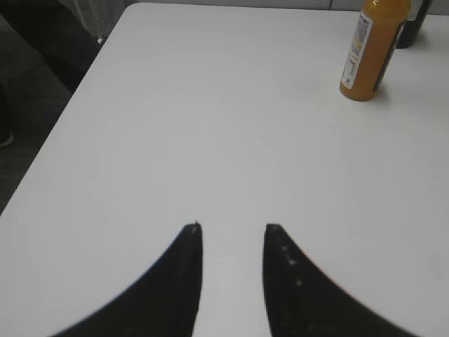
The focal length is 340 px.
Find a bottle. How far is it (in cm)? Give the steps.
Position in the image: (382, 17)
Endpoints: (353, 38), (391, 54)
Size in the image = √((391 − 353)² + (54 − 38)²) = 41 px
Physical size ≈ 5.1 cm
Depth = focal length × physical size / size in the image = 340 × 5.1 / 41 = 42.3 cm
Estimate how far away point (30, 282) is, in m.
0.353
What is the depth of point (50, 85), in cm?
156.4
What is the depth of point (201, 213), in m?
0.393
